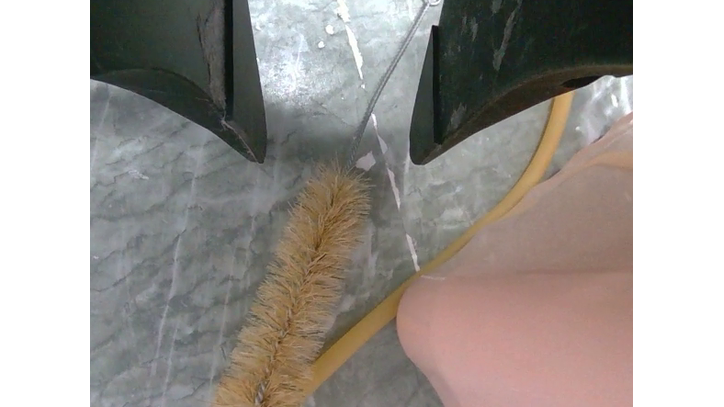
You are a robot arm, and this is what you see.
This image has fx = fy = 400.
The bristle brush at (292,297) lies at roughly 14 centimeters from the camera.
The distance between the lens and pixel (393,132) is 17 centimeters.
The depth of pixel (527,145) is 19 centimeters.
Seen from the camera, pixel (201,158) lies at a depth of 14 centimeters.
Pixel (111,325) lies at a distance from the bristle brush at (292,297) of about 6 centimeters.
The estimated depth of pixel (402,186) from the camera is 17 centimeters.
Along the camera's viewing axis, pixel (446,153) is 18 centimeters out.
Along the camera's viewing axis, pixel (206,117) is 9 centimeters out.
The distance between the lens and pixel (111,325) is 12 centimeters.
